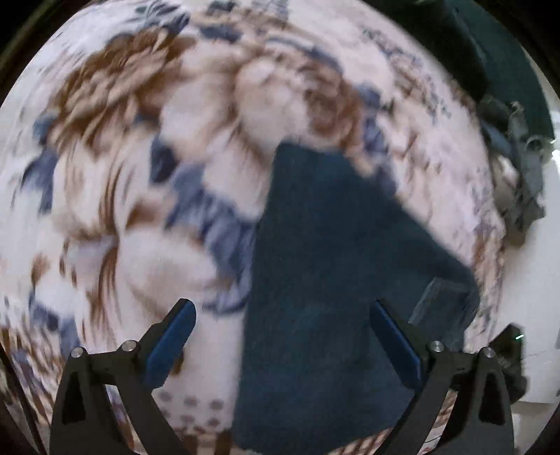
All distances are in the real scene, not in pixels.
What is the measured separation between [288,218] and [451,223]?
0.231m

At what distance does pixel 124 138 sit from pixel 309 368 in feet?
0.650

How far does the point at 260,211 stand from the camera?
129mm

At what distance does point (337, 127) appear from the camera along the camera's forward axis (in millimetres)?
164

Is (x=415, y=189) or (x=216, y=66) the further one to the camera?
(x=415, y=189)

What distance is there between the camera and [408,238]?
0.176 m

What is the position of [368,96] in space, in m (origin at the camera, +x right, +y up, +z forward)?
(0.089, 0.146, 0.176)

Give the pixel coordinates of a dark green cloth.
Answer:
(490, 53)

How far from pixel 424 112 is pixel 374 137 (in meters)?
0.149

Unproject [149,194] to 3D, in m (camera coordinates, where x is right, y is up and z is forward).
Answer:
(-0.076, 0.025, 0.105)

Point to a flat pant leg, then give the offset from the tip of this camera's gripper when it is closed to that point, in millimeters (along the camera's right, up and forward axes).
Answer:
[333, 263], offset (35, 17, 14)

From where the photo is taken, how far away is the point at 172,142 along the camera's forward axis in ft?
0.361

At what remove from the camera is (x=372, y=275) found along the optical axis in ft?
0.516

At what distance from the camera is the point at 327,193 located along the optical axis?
0.485 ft

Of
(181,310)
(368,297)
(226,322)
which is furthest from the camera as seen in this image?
(368,297)

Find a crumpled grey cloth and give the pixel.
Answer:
(518, 168)

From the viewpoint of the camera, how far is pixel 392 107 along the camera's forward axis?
0.190 meters

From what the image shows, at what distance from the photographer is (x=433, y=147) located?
0.217 m

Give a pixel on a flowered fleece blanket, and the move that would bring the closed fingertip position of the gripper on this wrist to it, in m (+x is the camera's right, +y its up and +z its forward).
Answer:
[123, 210], offset (-0.092, 0.050, -0.032)

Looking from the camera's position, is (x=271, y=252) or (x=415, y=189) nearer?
(x=271, y=252)

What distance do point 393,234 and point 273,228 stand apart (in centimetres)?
10.9
